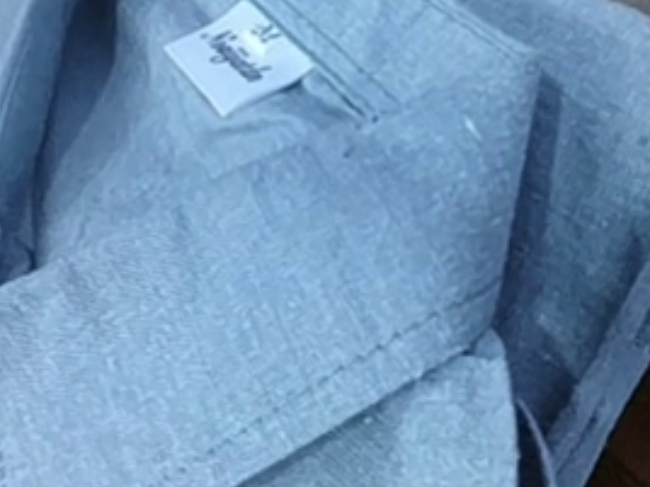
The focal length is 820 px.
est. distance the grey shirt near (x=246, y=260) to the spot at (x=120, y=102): 9.4 cm
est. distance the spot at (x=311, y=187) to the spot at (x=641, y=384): 8.1 cm
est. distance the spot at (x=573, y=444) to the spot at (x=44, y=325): 9.6 cm
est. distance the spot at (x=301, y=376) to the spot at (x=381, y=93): 6.7 cm
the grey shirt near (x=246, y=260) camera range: 13.6 cm
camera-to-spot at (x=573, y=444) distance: 14.4 cm
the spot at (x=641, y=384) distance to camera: 16.0 cm
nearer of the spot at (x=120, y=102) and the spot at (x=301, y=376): The spot at (x=301, y=376)
